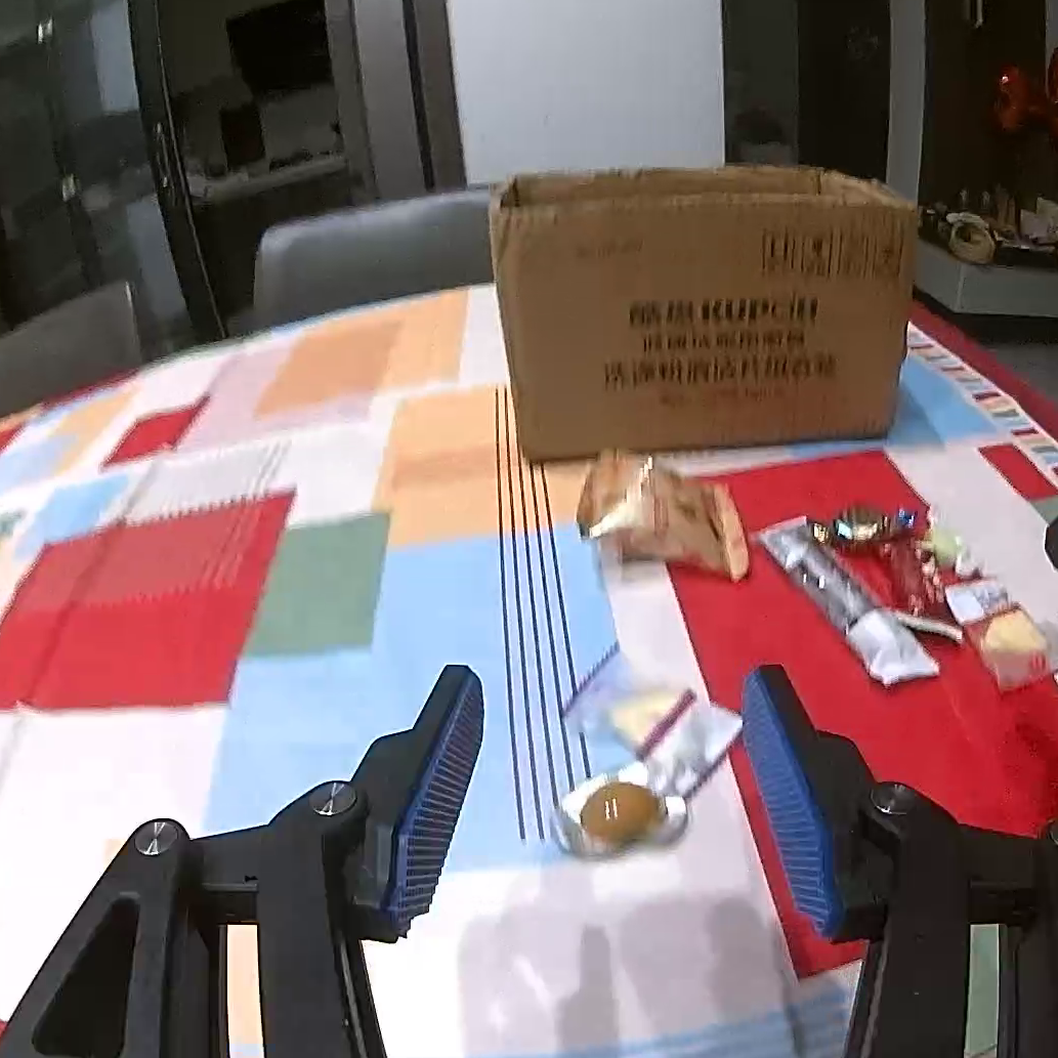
(1) Out of the brown cardboard box at x=730, y=305 and the tan packet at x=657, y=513, which is bigger in real life?
Solution: The brown cardboard box.
(2) The spot occupied by the tan packet at x=657, y=513 is where the brown cardboard box at x=730, y=305 needs to end up; what move in the camera's left/right, up/down and forward/back directions gets it there?
Solution: Left 1.7 in, then down 4.4 in, then back 1.2 in.
(3) To reach the brown cardboard box at x=730, y=305, which is stationary, would the brown-yellow egg-shaped snack move closer to the camera or farther from the camera?
Solution: Farther.
(4) Regarding the picture, is the tan packet down or up from the brown-yellow egg-shaped snack?
Solution: Up.
